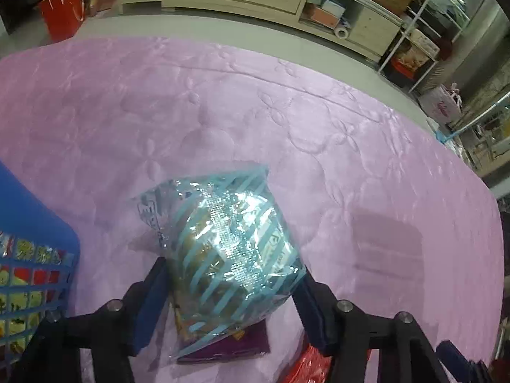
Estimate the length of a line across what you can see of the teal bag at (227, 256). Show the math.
True size ≈ 6.1 cm
Endpoints: (169, 271), (292, 240)
Size in the image = √((292 - 169)² + (271 - 240)²) = 127 px
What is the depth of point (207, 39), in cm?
86.7
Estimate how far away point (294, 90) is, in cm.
19.4
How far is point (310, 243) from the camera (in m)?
0.146
